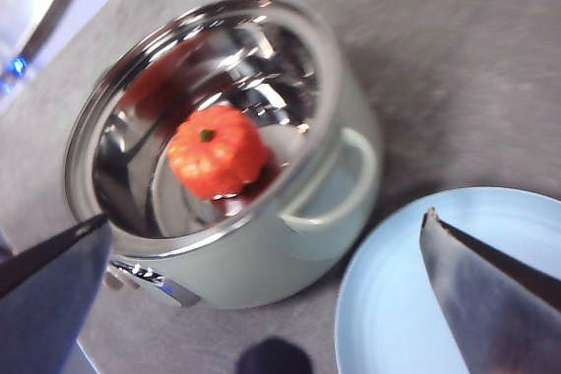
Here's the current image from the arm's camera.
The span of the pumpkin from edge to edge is 7.4 centimetres.
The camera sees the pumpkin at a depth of 34.3 centimetres.
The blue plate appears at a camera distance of 5.5 centimetres.
